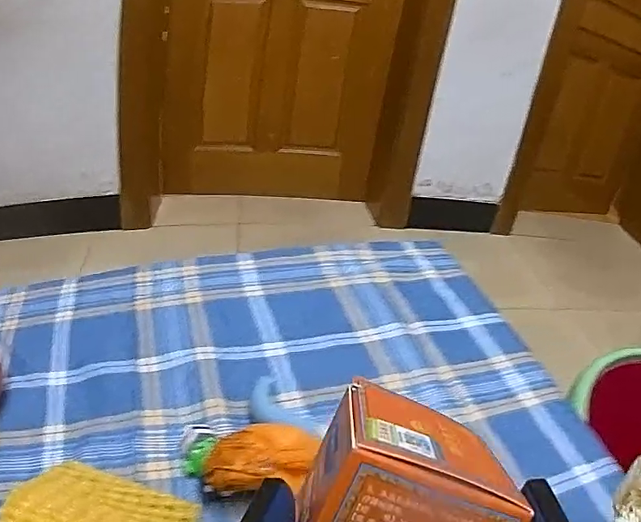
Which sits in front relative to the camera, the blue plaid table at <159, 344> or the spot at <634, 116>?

blue plaid table at <159, 344>

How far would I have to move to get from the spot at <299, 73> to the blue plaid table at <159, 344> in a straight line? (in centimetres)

152.4

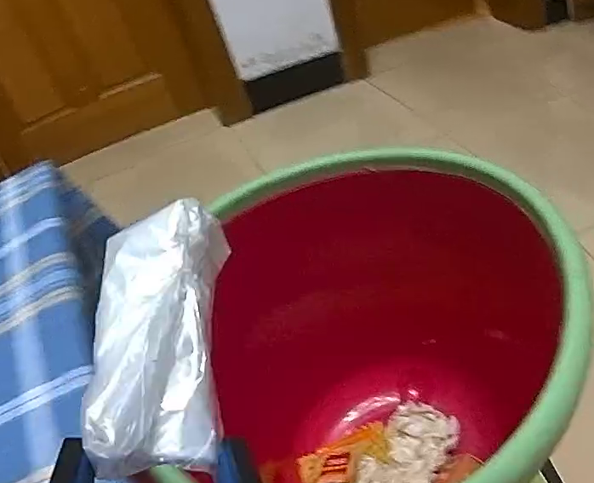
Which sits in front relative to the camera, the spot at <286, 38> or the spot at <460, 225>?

spot at <460, 225>

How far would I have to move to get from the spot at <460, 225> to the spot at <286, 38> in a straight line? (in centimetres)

142.9

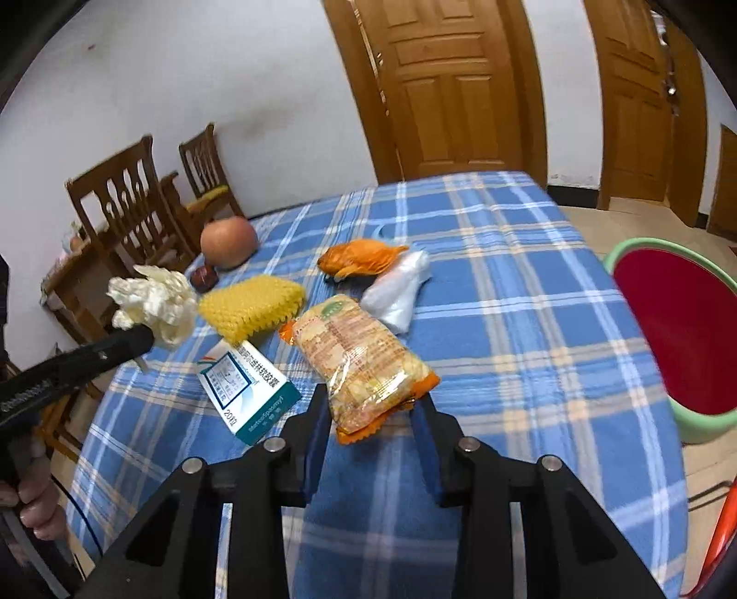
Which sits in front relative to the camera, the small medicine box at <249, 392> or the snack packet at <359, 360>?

snack packet

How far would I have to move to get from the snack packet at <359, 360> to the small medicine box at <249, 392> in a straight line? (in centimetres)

9.0

